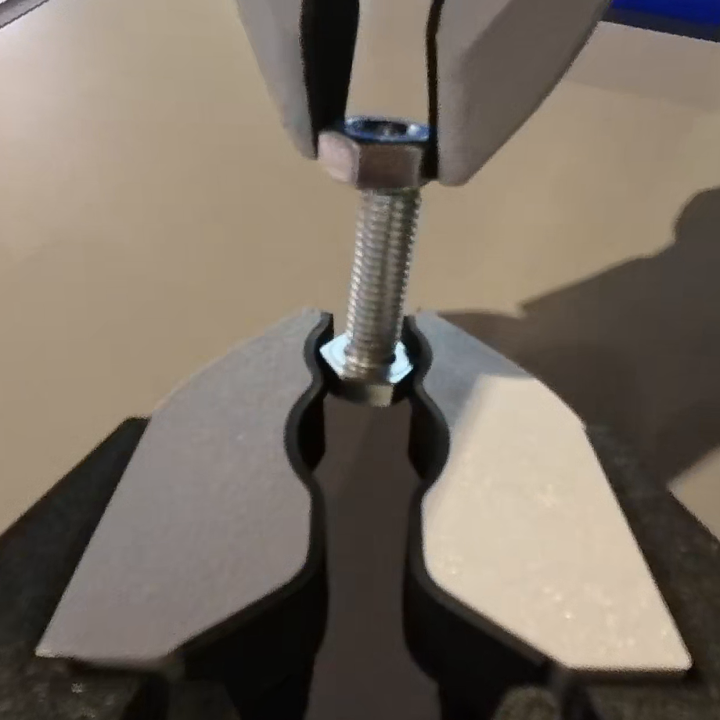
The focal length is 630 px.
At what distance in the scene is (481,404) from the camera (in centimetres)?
9.8

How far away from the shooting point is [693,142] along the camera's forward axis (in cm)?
34.6

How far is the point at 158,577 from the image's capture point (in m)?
0.071

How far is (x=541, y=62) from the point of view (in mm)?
84

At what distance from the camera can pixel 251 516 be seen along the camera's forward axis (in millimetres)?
78

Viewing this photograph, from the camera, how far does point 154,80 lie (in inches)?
14.88

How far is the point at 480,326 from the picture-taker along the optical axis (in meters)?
0.259
